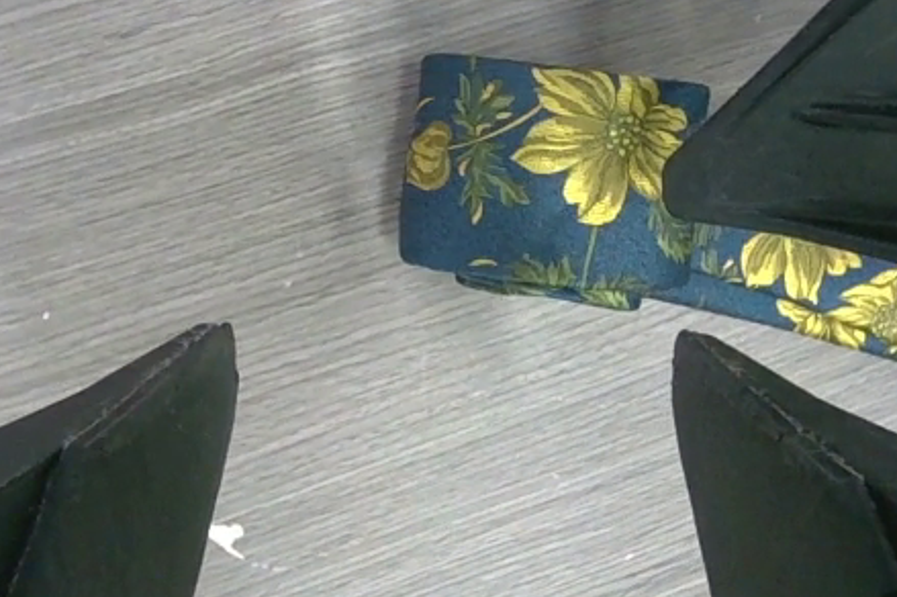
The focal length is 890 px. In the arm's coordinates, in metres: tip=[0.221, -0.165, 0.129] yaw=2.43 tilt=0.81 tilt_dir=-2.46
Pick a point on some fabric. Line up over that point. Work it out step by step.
Fabric: pixel (534, 215)
Going straight down, the gripper lands at: (385, 270)
Error right in the image ≈ 0.029 m
Error up in the image ≈ 0.018 m
Image right, in the arm's axes = (cos(yaw), sin(yaw)) = (cos(2.43), sin(2.43)) = (-0.757, 0.653)
Image up, in the arm's axes = (-sin(yaw), cos(yaw)) = (-0.653, -0.757)
Move = error right × image right + error up × image up = 0.029 × (-0.757, 0.653) + 0.018 × (-0.653, -0.757) = (-0.034, 0.005) m
Target = tip + move = (0.221, -0.165) + (-0.034, 0.005) = (0.187, -0.160) m
Distance to move = √((-0.034)² + 0.005²) = 0.034 m
Lined up before the move (within 0.02 m)? 0.034 ≥ 0.02, so no
